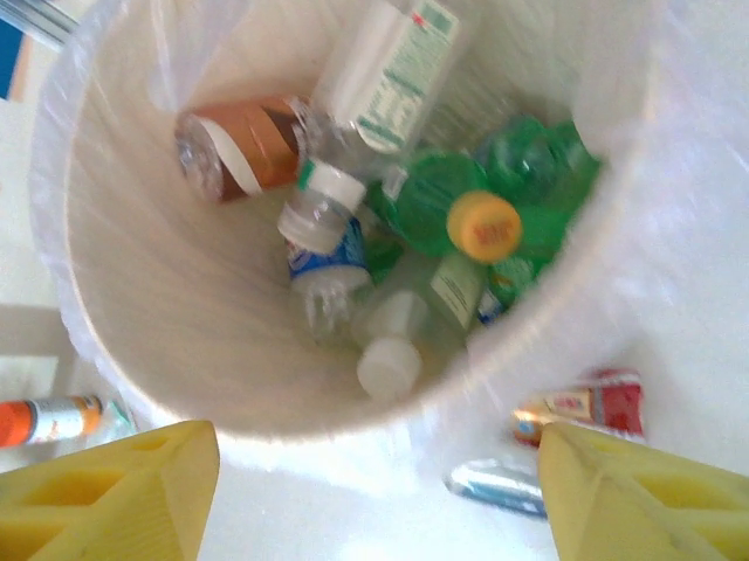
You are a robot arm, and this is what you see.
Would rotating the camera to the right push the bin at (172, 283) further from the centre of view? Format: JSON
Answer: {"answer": "yes"}
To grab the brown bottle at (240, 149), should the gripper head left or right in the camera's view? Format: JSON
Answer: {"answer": "left"}
